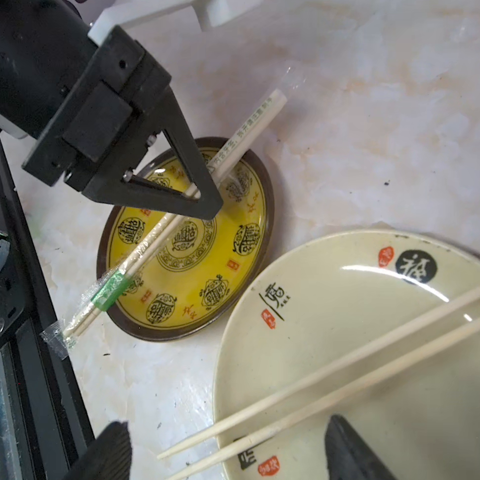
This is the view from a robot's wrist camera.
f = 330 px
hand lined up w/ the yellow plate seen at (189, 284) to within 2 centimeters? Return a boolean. false
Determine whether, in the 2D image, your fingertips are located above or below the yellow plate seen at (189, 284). below
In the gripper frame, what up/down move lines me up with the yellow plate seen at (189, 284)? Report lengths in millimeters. down: 37 millimeters
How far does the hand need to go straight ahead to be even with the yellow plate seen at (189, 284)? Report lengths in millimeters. about 137 millimeters
